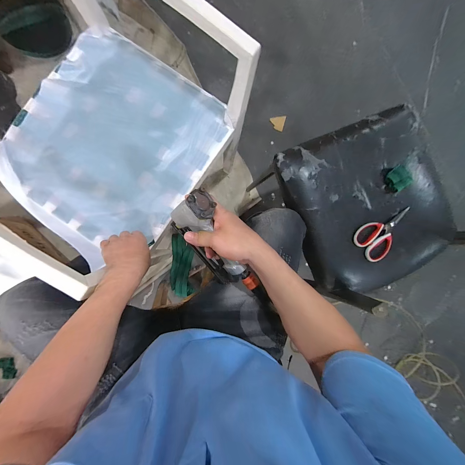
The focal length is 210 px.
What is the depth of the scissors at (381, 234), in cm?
57.5
